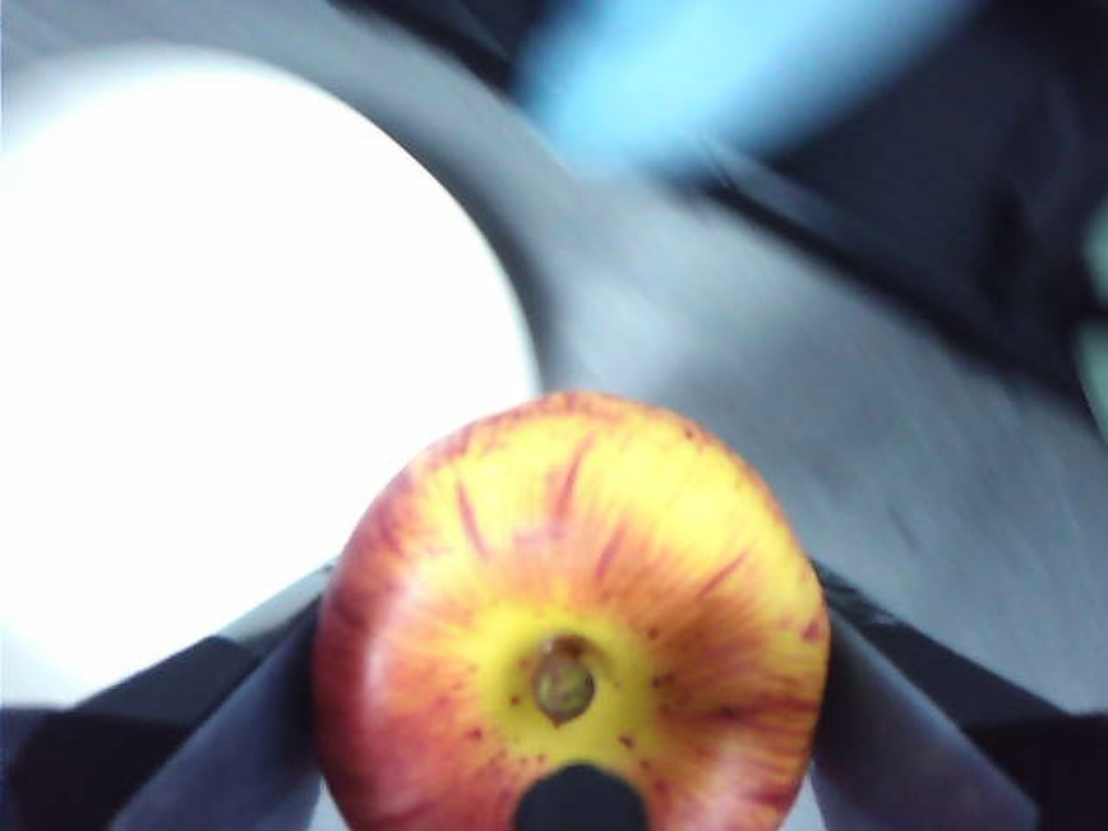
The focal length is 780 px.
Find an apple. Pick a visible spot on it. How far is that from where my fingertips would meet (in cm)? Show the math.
Where the fingertips would meet: pixel (567, 563), depth ≈ 13.4 cm
Apple: pixel (579, 587), depth ≈ 8.8 cm
Ahead = object depth − fingertip depth = 8.8 − 13.4 = -4.6 cm
Right of the fingertips ≈ 0.1 cm
Down from the fingertips ≈ -0.6 cm
Distance = √(ahead² + right² + down²) = √((-4.6)² + 0.1² + (-0.6)²) = 4.6 cm
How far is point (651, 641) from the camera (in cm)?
8.9
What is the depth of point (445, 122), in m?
0.254
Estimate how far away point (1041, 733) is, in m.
0.068
